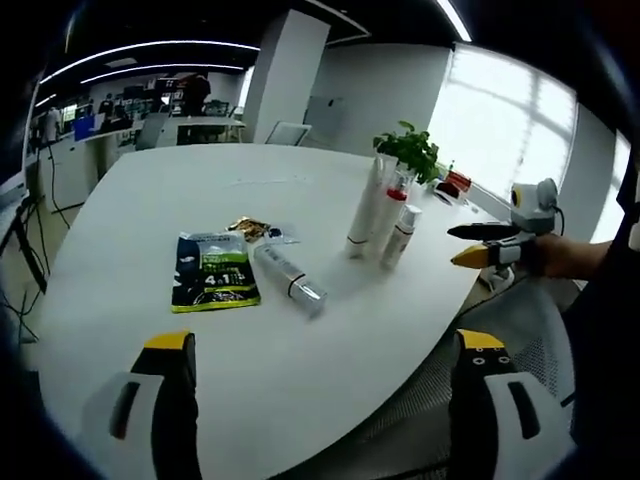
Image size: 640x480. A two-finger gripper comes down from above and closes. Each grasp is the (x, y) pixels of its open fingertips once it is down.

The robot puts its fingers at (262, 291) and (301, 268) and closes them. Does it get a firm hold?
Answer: Yes

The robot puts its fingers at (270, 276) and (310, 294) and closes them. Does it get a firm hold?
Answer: No

